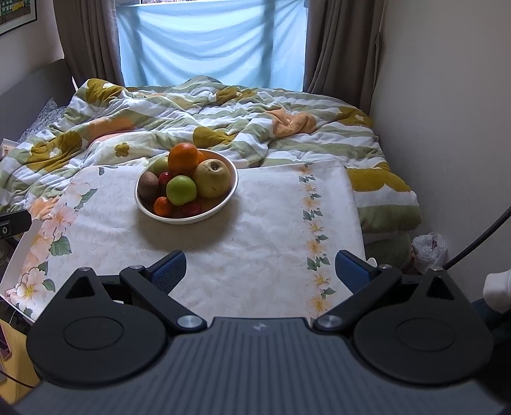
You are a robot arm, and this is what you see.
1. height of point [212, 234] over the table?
0.0 in
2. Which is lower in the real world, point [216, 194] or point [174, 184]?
point [216, 194]
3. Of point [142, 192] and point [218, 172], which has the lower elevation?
point [142, 192]
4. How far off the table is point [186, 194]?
1.9 in
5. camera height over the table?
12.5 in
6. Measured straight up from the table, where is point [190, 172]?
2.1 in
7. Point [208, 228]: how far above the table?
0.0 in
